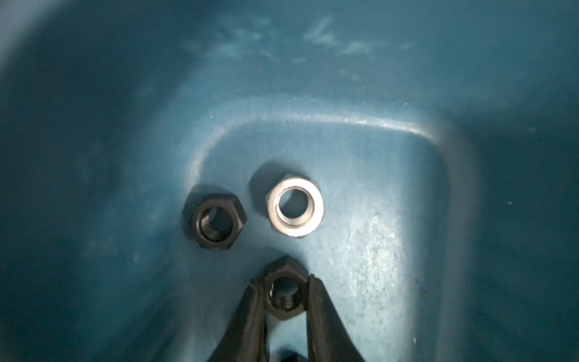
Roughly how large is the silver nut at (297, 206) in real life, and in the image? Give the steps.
Physical span ≈ 2.5 cm
Edge pixels: (266, 197), (323, 215)
Apparent span = √((323 − 266)² + (215 − 197)²) = 60 px
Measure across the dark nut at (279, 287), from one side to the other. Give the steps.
Physical span ≈ 1.9 cm
Edge pixels: (264, 286), (307, 289)
Apparent span = √((307 − 264)² + (289 − 286)²) = 43 px
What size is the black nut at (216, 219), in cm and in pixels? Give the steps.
Physical span ≈ 2.0 cm
Edge pixels: (197, 208), (239, 233)
Apparent span = √((239 − 197)² + (233 − 208)²) = 49 px
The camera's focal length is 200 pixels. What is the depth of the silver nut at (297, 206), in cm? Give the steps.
Distance from the camera = focal length × physical span ÷ apparent span = 200 × 2.5 ÷ 60 = 8.3 cm
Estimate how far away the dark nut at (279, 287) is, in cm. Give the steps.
Distance from the camera = focal length × physical span ÷ apparent span = 200 × 1.9 ÷ 43 = 8.8 cm
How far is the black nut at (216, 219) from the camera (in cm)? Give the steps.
Distance from the camera = focal length × physical span ÷ apparent span = 200 × 2.0 ÷ 49 = 8.2 cm
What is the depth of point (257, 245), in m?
0.096
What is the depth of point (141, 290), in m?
0.074
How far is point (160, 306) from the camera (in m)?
0.084
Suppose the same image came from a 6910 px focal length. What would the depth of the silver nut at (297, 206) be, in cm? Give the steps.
Distance from the camera = focal length × physical span ÷ apparent span = 6910 × 2.5 ÷ 60 = 287.9 cm
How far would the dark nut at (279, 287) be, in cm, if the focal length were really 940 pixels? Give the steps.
Distance from the camera = focal length × physical span ÷ apparent span = 940 × 1.9 ÷ 43 = 41.5 cm
